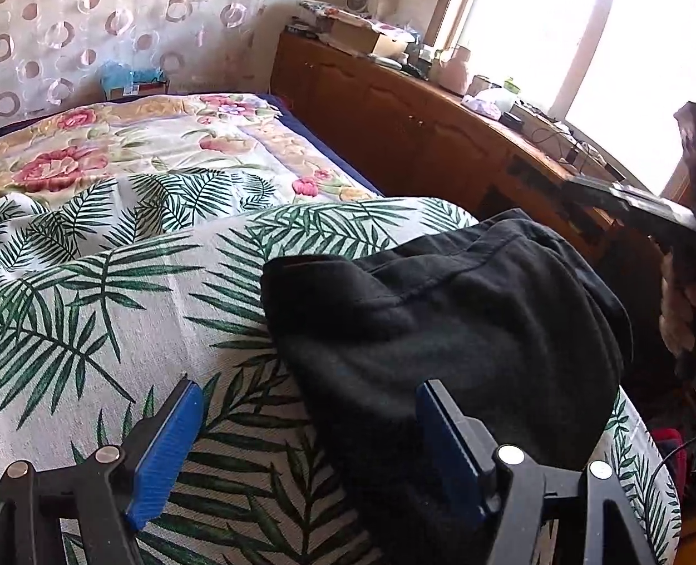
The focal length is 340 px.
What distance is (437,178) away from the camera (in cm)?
130.4

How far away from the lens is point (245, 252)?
20.4cm

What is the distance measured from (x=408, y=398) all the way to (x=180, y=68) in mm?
1943

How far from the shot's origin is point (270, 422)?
140 mm

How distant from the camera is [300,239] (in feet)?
0.753

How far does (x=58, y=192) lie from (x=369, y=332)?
73.1cm

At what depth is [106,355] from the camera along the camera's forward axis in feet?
0.424

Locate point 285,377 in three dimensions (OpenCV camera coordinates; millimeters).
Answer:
(-29, 45, 157)

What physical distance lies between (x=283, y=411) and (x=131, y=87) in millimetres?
1694

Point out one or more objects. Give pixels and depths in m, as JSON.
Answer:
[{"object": "folded black fleece garment", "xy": [444, 348], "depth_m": 0.152}, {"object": "palm-leaf printed white sheet", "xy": [55, 326], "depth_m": 0.125}]

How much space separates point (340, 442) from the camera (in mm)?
131

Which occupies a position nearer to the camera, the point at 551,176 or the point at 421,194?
the point at 551,176

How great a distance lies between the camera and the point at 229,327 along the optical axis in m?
0.165

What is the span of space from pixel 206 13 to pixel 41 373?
192.2cm

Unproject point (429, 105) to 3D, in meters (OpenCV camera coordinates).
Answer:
(0.339, -0.702, 1.219)

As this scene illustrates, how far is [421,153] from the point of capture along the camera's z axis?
1.318 metres

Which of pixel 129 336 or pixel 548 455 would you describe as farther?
pixel 129 336
